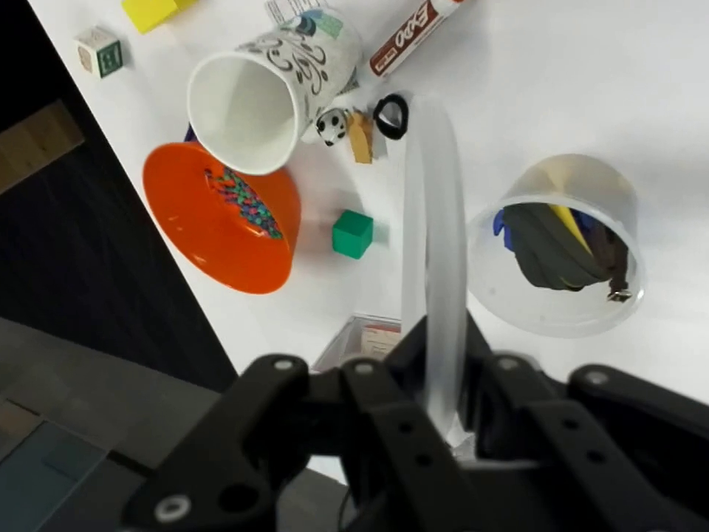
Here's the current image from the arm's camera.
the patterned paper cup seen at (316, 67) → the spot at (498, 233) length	16.5cm.
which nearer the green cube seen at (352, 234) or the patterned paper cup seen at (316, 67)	The patterned paper cup.
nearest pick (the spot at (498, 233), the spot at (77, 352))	The spot at (498, 233).
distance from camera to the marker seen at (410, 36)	37.0cm.
